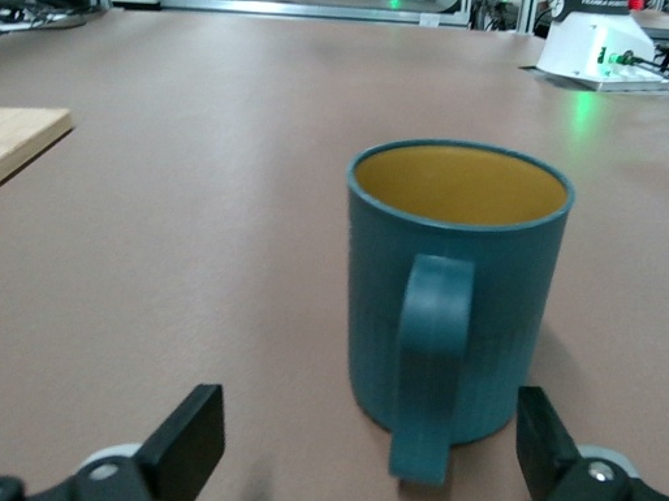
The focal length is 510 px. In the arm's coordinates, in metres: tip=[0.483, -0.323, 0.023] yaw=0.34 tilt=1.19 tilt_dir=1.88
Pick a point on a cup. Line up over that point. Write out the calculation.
Cup: pixel (454, 279)
Spot straight below the gripper: (370, 458)
Error right in the picture ≈ 0.023 m
Error up in the picture ≈ -0.002 m
Picture right, in the arm's axes = (cos(yaw), sin(yaw)) = (cos(0.34), sin(0.34)) = (0.943, 0.333)
Picture up, in the arm's axes = (-sin(yaw), cos(yaw)) = (-0.333, 0.943)
Move = error right × picture right + error up × picture up = 0.023 × (0.943, 0.333) + (-0.002) × (-0.333, 0.943) = (0.022, 0.006) m
New position = tip + move = (0.483, -0.323) + (0.022, 0.006) = (0.505, -0.317) m
Length of the move = √(0.022² + 0.006²) = 0.023 m
Lined up already (within 0.02 m)? 0.023 ≥ 0.02, so no
